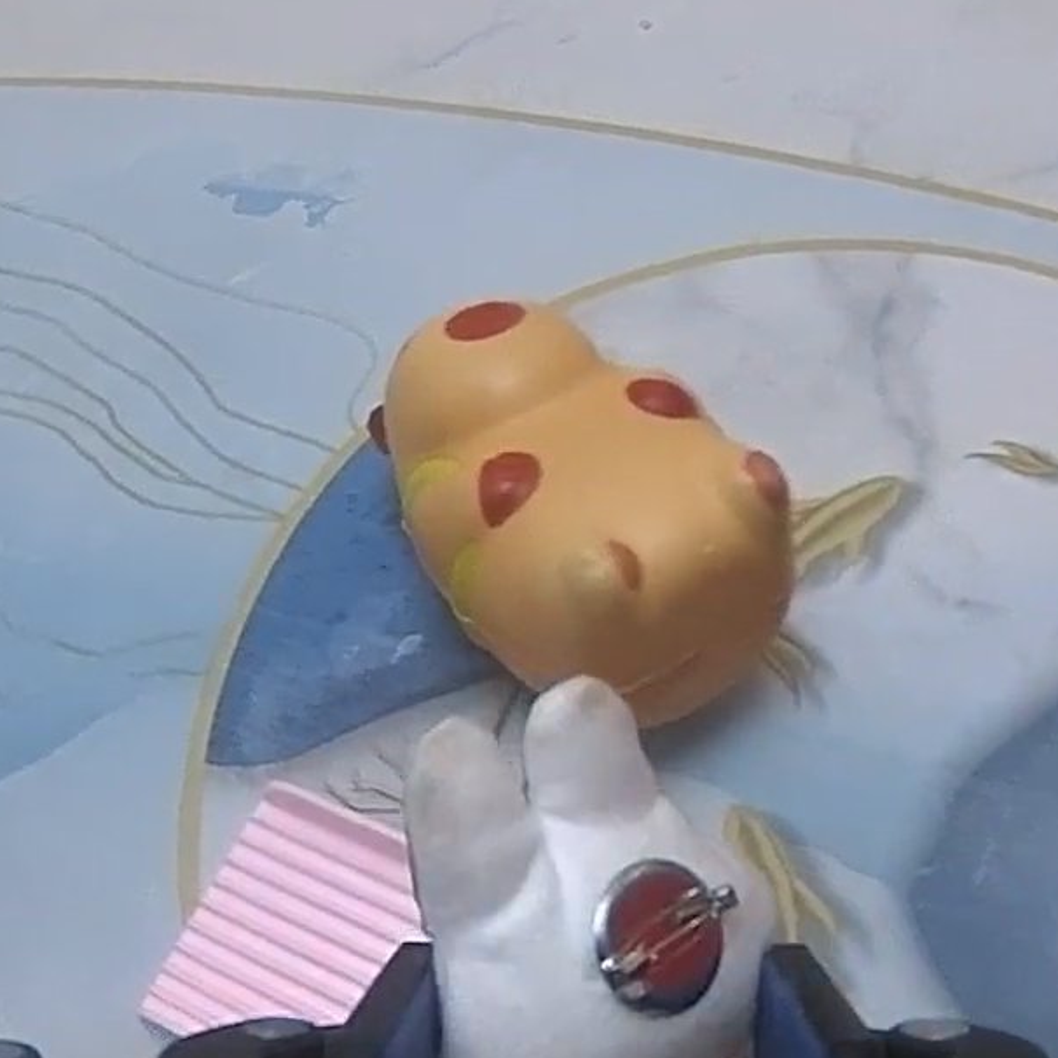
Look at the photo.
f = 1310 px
Left or right: which way does the red pin badge travel to reach the pink ribbed tray @ column 287, row 915 in this shot? Format: JSON
Answer: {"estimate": "left"}
In the photo, is the white plush toy right or left of the pink ribbed tray @ column 287, row 915? Format: JSON
Answer: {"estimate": "right"}
If the robot picked up the white plush toy and carried it to the pink ribbed tray @ column 287, row 915, would that object end up farther from the camera or closer to it than where it started? Format: JSON
Answer: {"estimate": "farther"}
Would a 30 mm gap between the fingers be too small for the red pin badge? Format: JSON
Answer: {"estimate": false}
If the robot picked up the pink ribbed tray @ column 287, row 915 and set it down at the red pin badge, would the object move farther from the camera or closer to the camera? Format: JSON
Answer: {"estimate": "closer"}
